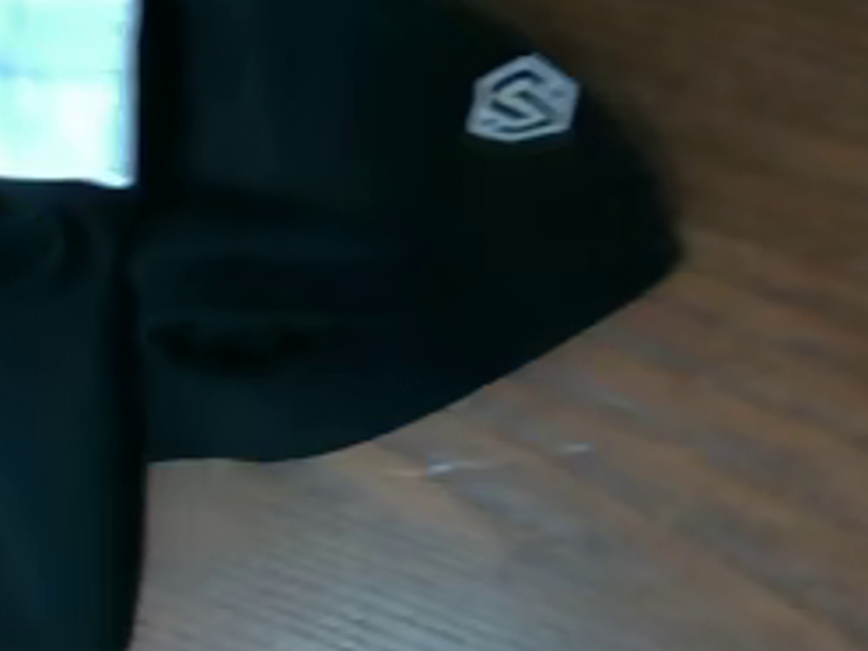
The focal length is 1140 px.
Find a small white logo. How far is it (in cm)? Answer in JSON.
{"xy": [523, 92], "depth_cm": 20.8}
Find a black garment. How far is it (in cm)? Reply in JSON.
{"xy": [236, 313], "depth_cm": 21.4}
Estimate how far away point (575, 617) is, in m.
0.225
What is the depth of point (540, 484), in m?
0.224
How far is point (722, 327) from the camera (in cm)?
21.6
